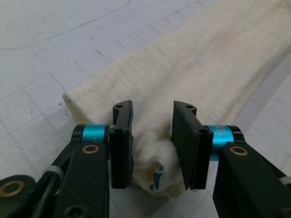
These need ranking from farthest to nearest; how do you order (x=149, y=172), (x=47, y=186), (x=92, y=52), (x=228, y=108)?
1. (x=92, y=52)
2. (x=228, y=108)
3. (x=149, y=172)
4. (x=47, y=186)

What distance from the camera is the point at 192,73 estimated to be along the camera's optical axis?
5.55 inches

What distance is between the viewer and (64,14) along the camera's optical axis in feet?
0.55

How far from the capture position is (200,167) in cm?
7.3

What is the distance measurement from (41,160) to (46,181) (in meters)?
0.05

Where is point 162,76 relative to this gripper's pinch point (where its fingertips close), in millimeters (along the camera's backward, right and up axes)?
(-17, 8, 29)

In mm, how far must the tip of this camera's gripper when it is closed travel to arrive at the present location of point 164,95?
19

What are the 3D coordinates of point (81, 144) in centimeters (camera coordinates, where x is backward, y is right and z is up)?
(-7.0, -2.3, -1.3)

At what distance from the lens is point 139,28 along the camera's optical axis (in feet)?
0.57

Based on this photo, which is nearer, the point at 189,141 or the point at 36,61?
the point at 189,141

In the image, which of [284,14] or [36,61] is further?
[284,14]

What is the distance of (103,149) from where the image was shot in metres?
0.07

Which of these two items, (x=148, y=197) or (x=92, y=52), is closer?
(x=148, y=197)

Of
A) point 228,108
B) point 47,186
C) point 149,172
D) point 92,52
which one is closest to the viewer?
point 47,186

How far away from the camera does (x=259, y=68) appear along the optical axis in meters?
0.16

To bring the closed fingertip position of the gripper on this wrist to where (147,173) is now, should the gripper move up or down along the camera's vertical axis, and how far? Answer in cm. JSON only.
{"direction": "down", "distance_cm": 2.1}

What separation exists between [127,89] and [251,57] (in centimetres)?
11.5

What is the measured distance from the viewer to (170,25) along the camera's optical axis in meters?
0.18

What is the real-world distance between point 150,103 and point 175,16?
0.12 metres

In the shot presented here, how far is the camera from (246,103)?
0.14m

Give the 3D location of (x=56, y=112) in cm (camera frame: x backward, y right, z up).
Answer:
(-11.6, -5.4, -0.2)

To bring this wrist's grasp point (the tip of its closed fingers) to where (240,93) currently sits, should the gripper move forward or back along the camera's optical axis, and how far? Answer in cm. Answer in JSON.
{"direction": "forward", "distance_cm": 2.1}

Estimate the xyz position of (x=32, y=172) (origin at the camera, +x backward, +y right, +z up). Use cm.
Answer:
(-9.6, -5.7, -3.2)

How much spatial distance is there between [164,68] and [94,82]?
50 millimetres

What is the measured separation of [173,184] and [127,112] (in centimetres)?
4.0

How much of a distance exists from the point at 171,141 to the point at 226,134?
0.03 m

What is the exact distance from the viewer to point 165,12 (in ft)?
0.64
